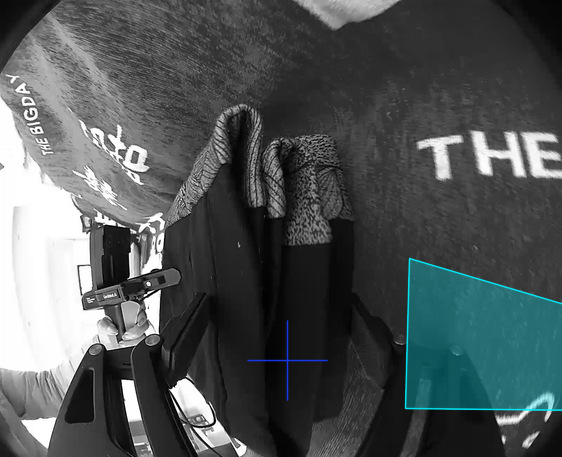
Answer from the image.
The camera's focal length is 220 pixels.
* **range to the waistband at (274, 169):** 0.09 m.
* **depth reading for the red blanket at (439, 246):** 0.08 m.
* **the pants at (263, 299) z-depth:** 0.09 m.
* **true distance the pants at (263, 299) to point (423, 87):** 0.15 m.
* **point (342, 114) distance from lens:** 0.13 m.
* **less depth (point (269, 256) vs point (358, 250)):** Point (269, 256).
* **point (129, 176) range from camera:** 0.29 m.
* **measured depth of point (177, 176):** 0.27 m.
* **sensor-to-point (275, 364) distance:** 0.09 m.
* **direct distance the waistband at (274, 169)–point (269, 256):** 0.04 m.
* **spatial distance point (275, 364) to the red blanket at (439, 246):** 0.10 m.
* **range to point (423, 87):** 0.08 m.
